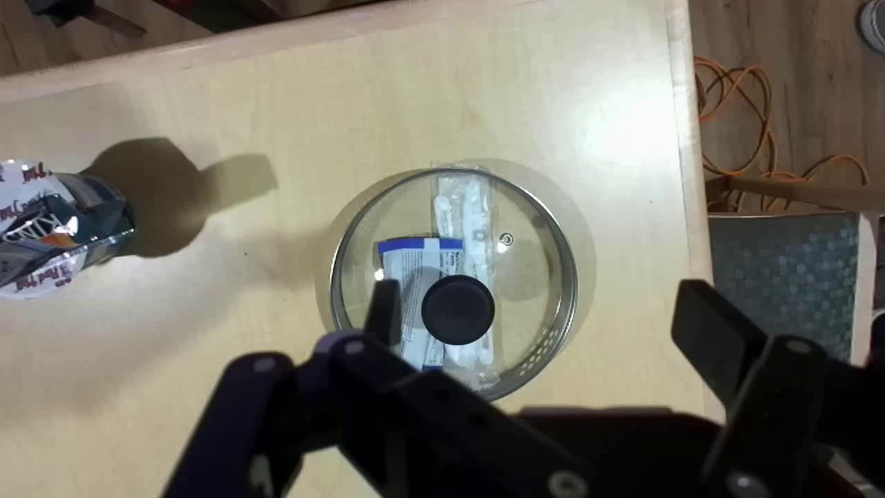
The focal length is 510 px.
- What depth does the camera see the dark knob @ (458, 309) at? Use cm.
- approximately 37.0 centimetres
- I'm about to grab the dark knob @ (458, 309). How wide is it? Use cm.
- approximately 5.4 centimetres
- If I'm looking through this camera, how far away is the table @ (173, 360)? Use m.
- approximately 0.458 metres
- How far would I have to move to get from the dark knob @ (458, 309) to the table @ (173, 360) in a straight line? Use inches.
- approximately 10.8 inches
